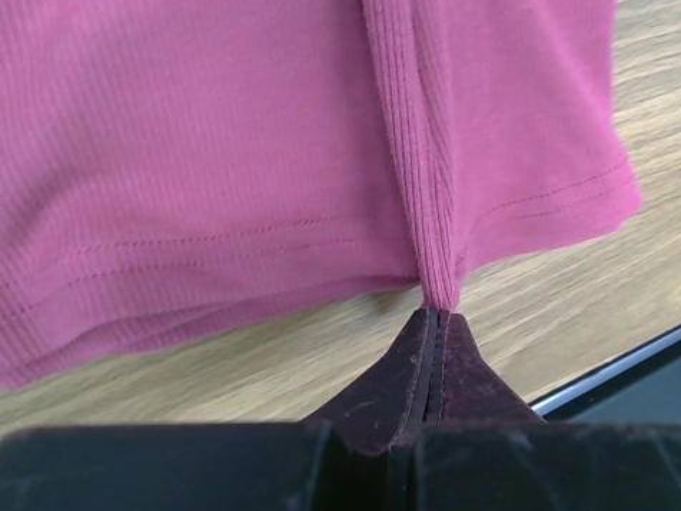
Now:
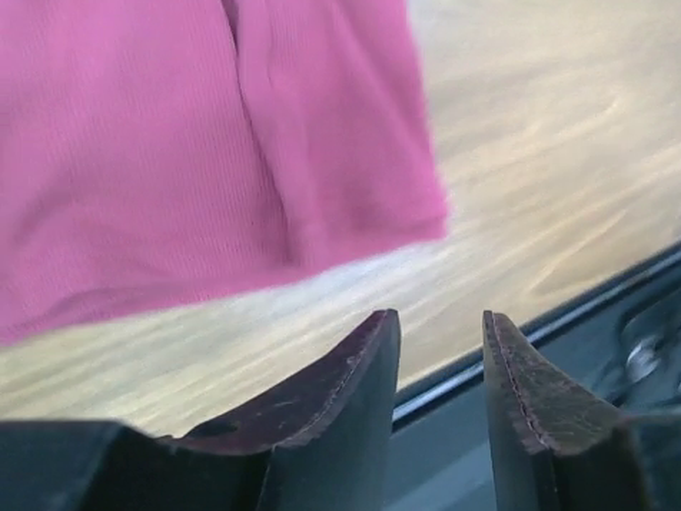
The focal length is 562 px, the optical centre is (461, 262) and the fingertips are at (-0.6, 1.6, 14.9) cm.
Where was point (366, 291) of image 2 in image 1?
[488, 289]
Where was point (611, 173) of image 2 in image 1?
out of view
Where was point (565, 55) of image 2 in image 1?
out of view
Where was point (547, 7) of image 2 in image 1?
out of view
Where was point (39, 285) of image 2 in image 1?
[52, 306]
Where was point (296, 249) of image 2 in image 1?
[422, 244]
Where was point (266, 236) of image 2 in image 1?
[378, 232]
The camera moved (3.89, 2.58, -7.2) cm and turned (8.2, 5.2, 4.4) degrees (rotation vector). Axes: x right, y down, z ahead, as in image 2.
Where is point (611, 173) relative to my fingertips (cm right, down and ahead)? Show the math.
In image 1: out of view, so can't triangulate
Depth by eye ≈ 35.1 cm
Right of the camera = (x − centre x) × depth ÷ focal length = (611 − 461) × 35.1 ÷ 562 = 9.4 cm
Down from the camera = (y − centre y) × depth ÷ focal length = (173 − 262) × 35.1 ÷ 562 = -5.6 cm
From the fingertips = (right, down, depth) − fingertips = (9.4, -5.6, 35.1) − (-0.6, 1.6, 14.9) = (10.0, -7.2, 20.2) cm
Would closing now pinch that exact spot? no
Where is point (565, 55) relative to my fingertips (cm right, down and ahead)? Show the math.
In image 1: out of view, so can't triangulate
Depth by eye ≈ 31.0 cm
Right of the camera = (x − centre x) × depth ÷ focal length = (565 − 461) × 31.0 ÷ 562 = 5.7 cm
Down from the camera = (y − centre y) × depth ÷ focal length = (55 − 262) × 31.0 ÷ 562 = -11.4 cm
From the fingertips = (right, down, depth) − fingertips = (5.7, -11.4, 31.0) − (-0.6, 1.6, 14.9) = (6.3, -13.0, 16.1) cm
Would closing now pinch that exact spot? no
